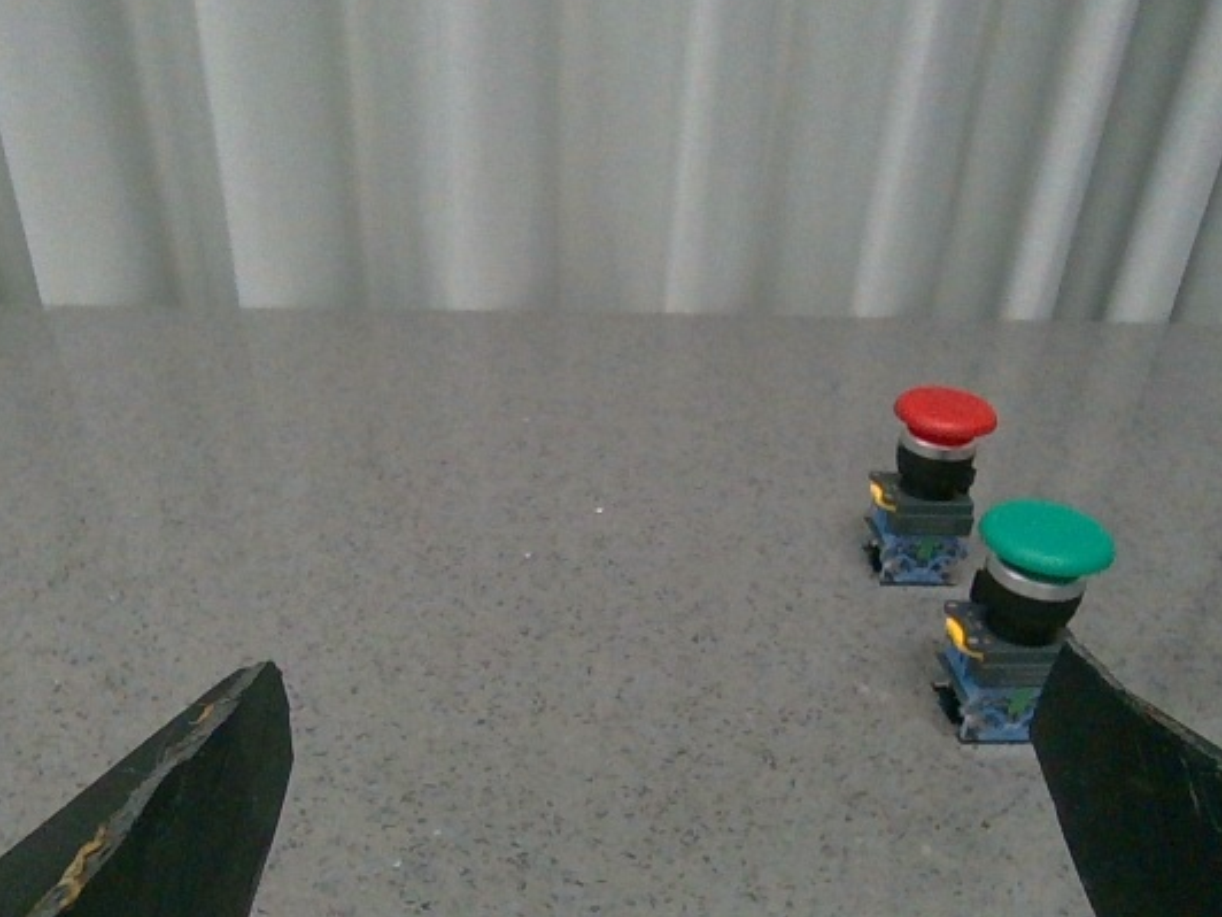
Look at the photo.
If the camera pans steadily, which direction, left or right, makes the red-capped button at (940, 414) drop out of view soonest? Left
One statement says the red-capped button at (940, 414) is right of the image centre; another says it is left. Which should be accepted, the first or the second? The first
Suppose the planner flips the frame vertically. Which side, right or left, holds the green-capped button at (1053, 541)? Right
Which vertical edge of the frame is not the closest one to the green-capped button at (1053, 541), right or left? Left
